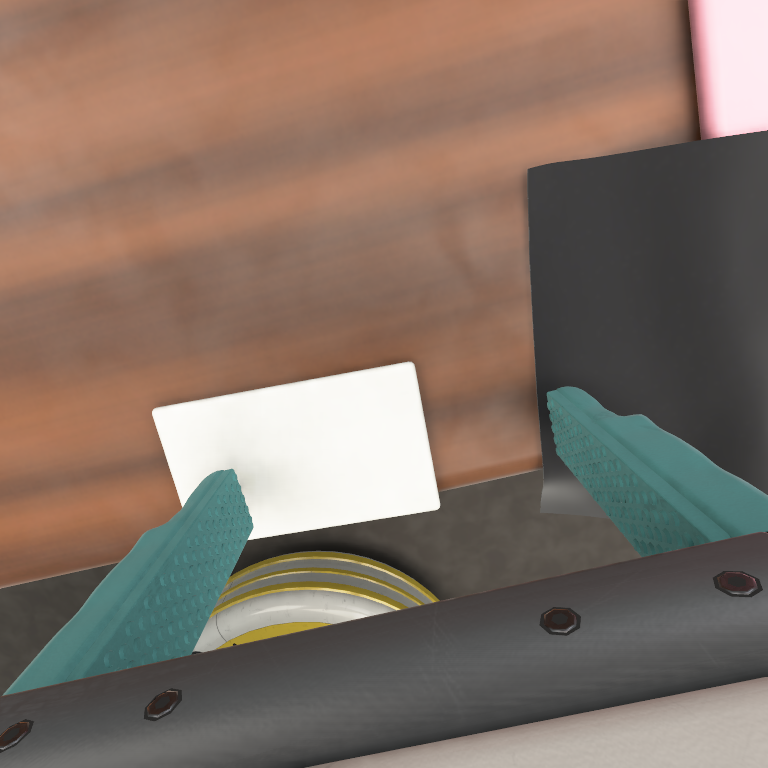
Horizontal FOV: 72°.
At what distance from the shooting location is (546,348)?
18.8 centimetres

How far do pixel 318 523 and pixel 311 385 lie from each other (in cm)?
5.6

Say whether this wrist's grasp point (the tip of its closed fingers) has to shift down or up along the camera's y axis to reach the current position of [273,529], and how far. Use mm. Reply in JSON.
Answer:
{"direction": "down", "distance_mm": 30}

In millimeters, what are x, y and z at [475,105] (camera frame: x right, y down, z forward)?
(29, -89, 169)

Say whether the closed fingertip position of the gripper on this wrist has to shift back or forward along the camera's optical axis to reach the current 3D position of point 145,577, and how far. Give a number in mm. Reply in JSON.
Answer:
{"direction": "back", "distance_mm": 60}

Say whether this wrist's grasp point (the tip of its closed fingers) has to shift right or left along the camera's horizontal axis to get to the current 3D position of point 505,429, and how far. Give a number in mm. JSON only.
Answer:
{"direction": "right", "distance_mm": 42}

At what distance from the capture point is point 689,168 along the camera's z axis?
0.535 ft

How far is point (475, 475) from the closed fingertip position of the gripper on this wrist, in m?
0.038

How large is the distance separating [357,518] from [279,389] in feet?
0.193

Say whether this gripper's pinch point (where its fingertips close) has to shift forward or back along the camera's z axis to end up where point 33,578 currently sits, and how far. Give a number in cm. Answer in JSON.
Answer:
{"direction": "forward", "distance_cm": 4.1}

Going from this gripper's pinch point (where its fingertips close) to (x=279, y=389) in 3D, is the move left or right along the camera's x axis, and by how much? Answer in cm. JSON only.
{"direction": "left", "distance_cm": 4.2}

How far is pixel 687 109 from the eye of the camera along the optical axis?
0.548ft

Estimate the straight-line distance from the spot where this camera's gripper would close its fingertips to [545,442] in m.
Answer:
0.058

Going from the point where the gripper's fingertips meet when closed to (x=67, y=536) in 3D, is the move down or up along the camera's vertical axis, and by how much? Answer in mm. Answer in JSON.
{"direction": "down", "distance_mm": 35}

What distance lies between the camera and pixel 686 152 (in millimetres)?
162

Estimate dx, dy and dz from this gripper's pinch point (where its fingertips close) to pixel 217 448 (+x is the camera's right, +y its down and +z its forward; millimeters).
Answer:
(-67, -3, 15)

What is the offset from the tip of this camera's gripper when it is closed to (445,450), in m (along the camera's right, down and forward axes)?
(0.020, -0.002, 0.016)

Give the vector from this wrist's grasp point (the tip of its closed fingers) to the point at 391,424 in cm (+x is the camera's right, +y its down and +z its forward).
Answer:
(-0.1, -1.2, 1.0)

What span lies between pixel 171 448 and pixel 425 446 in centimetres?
9.6

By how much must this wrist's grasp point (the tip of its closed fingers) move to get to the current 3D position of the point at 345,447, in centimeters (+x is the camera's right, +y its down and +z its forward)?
(-1.8, -0.3, 1.3)
